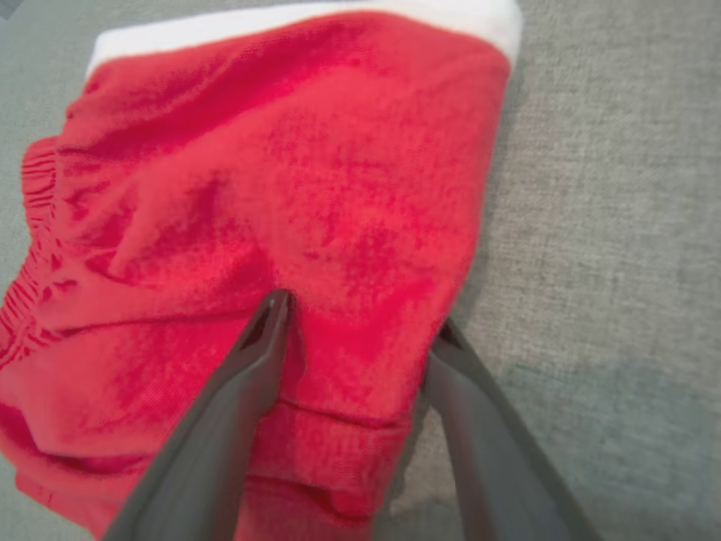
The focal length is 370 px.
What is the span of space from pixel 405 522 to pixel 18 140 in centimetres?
30.7

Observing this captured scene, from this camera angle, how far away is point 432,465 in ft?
0.300

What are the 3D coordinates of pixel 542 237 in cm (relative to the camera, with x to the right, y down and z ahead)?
(4.5, -0.8, 9.5)

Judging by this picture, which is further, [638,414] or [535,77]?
[535,77]

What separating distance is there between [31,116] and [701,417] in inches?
13.48

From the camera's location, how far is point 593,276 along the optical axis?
0.087m

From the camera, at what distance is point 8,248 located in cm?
19.2

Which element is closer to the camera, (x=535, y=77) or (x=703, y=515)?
(x=703, y=515)

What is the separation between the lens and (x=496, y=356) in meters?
0.090

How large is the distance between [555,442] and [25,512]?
216 mm

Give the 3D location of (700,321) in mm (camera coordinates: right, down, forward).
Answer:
(68, 10, 77)

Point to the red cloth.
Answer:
(276, 173)

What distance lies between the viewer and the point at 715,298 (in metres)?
0.077

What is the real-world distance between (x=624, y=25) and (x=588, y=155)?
4.0 cm

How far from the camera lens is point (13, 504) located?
153 mm

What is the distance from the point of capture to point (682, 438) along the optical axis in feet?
0.240

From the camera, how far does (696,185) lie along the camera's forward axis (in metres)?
0.083
